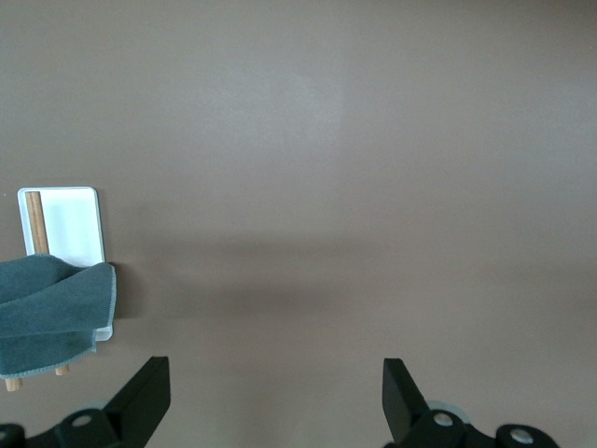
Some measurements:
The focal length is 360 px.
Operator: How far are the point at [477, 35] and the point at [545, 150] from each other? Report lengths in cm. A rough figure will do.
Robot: Approximately 21 centimeters
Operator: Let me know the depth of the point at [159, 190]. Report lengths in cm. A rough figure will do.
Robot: Approximately 54 centimeters
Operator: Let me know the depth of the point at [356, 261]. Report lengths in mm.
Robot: Approximately 581 millimeters
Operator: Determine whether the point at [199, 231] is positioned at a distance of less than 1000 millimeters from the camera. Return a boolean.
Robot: True
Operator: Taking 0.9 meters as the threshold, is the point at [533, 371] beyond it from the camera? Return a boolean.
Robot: False
